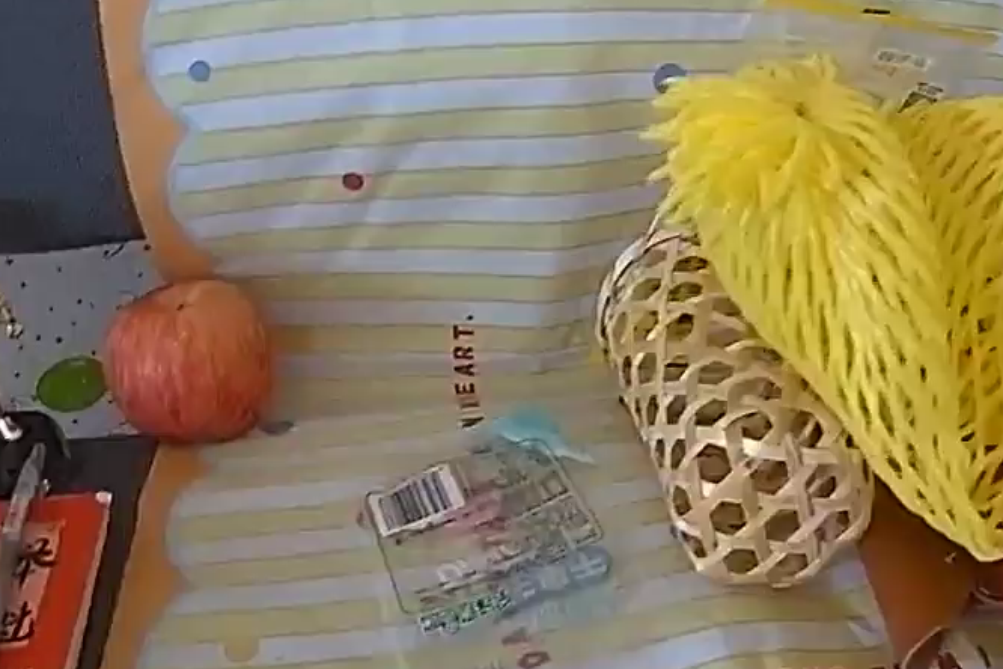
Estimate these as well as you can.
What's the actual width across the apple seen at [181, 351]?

0.072 meters

